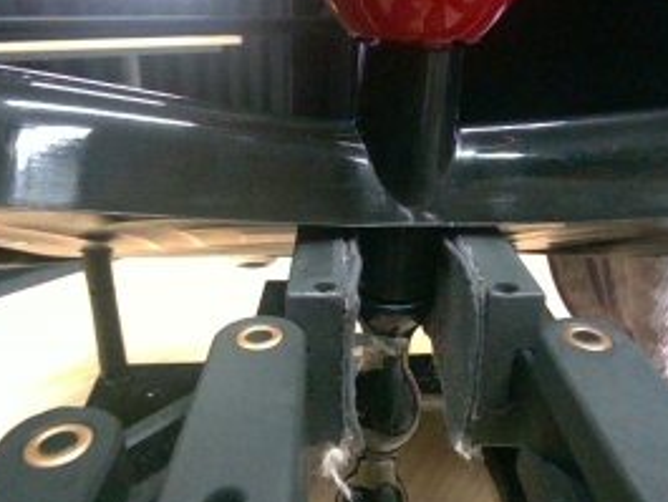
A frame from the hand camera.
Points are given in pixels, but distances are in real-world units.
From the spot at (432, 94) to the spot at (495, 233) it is 0.026 m.
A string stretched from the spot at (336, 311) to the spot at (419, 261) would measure 0.025 m.
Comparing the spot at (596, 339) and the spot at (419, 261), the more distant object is the spot at (419, 261).
